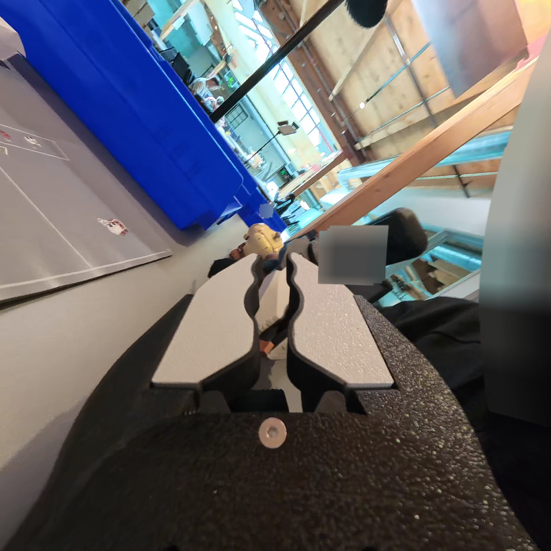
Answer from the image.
I'd like the distance from the camera to the point at (26, 60).
A: 116 millimeters
B: 229 millimeters
-> B
Guess how far the point at (79, 399) is from the lens.
A: 103 millimeters
B: 155 millimeters
C: 345 millimeters
D: 231 millimeters
-> A
Say the depth of the point at (417, 83).
A: 1718 millimeters
B: 5885 millimeters
C: 3179 millimeters
D: 10892 millimeters
-> C
Compute the depth of the point at (31, 190) in camera coordinates.
A: 257 millimeters
B: 144 millimeters
-> B
